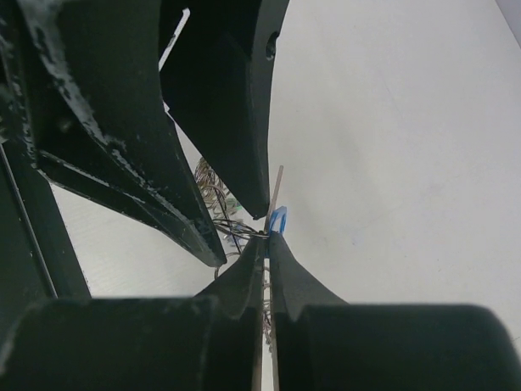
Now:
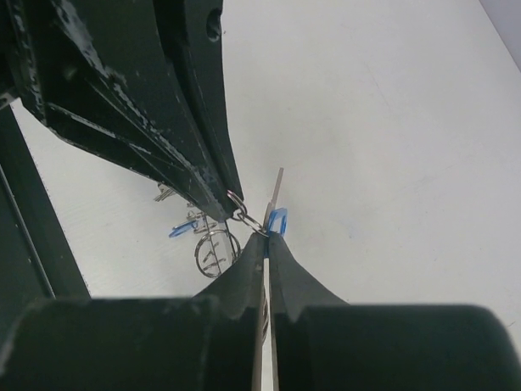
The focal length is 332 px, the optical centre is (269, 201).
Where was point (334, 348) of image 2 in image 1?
on the gripper
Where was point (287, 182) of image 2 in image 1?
[292, 185]
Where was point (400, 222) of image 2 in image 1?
[405, 230]
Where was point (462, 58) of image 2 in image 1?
[477, 63]
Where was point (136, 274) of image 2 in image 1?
[136, 272]
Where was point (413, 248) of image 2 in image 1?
[418, 257]
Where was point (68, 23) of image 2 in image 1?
moved
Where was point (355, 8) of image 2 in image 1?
[369, 9]
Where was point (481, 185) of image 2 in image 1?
[490, 195]
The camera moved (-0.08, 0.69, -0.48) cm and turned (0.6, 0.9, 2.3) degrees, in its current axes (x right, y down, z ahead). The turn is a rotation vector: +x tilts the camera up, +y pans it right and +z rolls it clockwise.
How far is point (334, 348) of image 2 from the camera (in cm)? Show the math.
Match in image 1: it moves with the camera, so can't triangulate
Depth by eye ≈ 3.0 cm
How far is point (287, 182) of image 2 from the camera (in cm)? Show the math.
Match in image 1: (292, 185)
Lens distortion: small
With the camera's turn undone = (292, 185) rotated by (-0.6, -0.9, -2.3) degrees = (286, 188)
Shift in y = 188 - 182 = 6 px, too small to triangulate
Depth by eye ≈ 41.8 cm
